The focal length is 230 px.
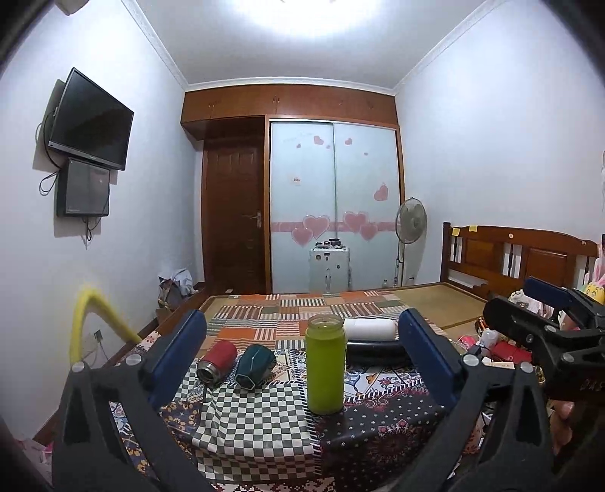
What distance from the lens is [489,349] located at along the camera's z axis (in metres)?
0.574

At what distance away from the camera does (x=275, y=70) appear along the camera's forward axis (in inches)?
78.05

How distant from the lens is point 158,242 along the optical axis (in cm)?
186.3

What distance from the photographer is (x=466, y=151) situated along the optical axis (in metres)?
1.351

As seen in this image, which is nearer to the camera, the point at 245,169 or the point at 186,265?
the point at 186,265

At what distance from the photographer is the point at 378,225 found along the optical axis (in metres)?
2.472

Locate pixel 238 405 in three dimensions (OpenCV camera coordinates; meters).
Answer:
(-0.119, 0.297, 0.343)

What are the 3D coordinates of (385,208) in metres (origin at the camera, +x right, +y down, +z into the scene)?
(0.916, -0.399, 2.462)

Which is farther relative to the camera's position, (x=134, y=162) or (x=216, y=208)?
(x=216, y=208)

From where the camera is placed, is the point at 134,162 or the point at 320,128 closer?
the point at 134,162

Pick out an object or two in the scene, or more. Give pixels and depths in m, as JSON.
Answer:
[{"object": "green cup", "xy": [326, 365], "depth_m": 0.315}, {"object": "patchwork cloth", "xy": [261, 423], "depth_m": 0.297}, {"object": "teal cup", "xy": [255, 366], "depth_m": 0.402}, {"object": "red cup", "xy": [218, 361], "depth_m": 0.419}]

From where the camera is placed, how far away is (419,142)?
201.1cm

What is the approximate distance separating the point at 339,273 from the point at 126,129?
2.085m

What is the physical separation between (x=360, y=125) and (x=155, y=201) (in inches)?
90.05

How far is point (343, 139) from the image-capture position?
235.7 cm

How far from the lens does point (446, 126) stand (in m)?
1.528

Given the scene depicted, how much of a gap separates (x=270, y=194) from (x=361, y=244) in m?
1.100

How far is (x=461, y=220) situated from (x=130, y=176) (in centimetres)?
257.5
